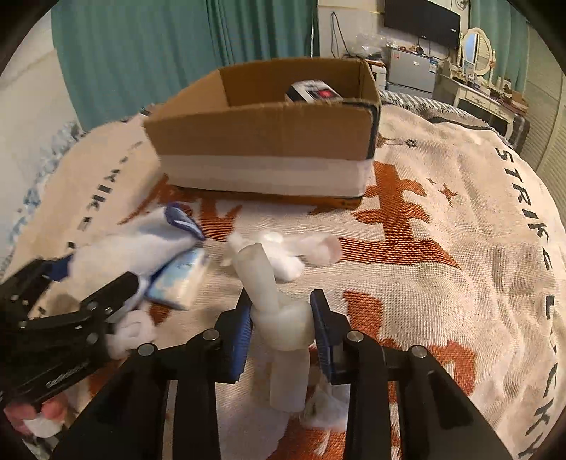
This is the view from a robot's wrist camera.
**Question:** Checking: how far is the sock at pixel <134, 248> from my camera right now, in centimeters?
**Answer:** 13.2cm

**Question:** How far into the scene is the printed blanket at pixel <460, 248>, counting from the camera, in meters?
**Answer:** 0.165m

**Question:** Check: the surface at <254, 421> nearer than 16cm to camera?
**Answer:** Yep

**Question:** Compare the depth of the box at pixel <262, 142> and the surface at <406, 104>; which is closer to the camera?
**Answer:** The box at pixel <262, 142>

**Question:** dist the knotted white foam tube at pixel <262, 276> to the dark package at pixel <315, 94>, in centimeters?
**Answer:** 18.3cm

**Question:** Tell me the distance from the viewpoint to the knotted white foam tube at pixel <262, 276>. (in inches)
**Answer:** 3.9in

